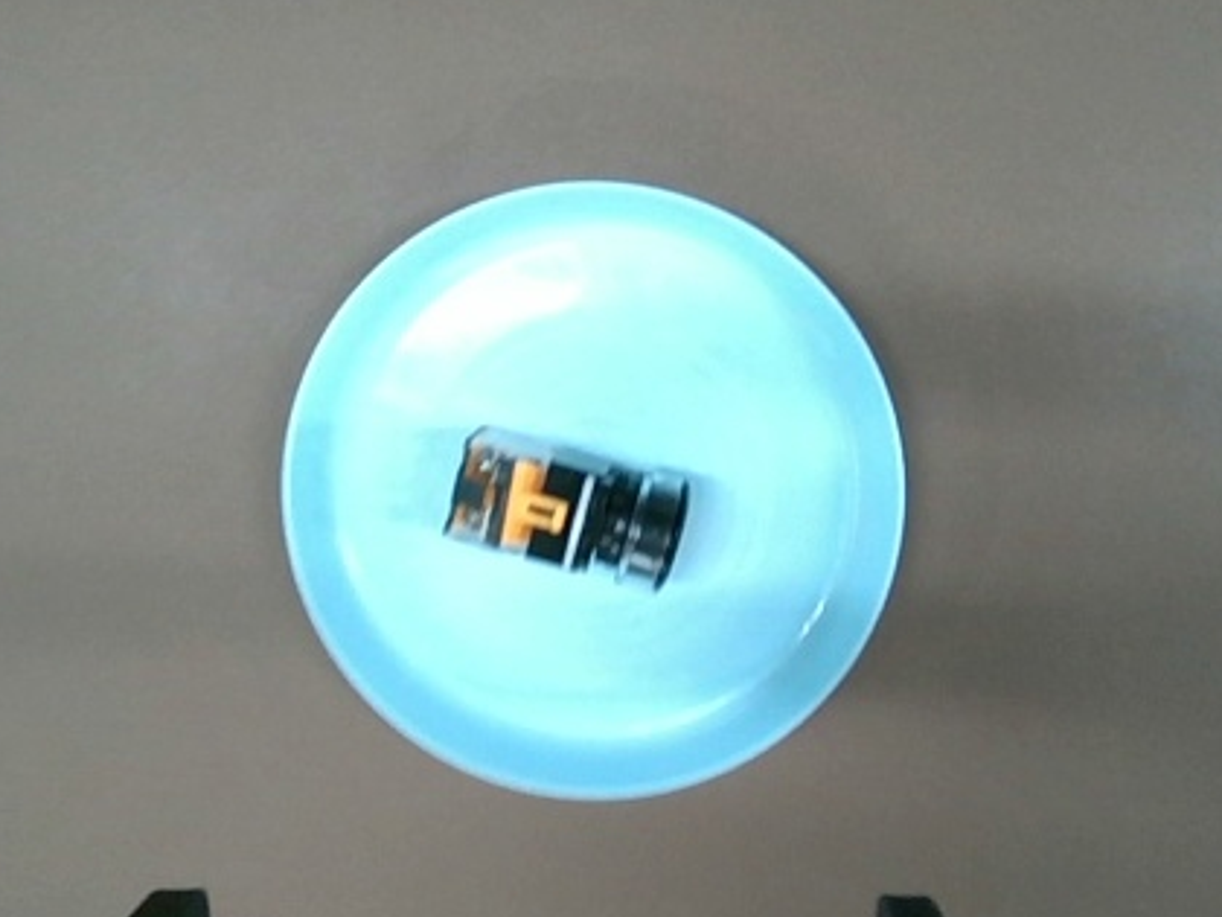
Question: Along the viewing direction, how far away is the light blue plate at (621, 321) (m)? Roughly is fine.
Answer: 0.34

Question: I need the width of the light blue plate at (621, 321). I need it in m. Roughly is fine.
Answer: 0.18

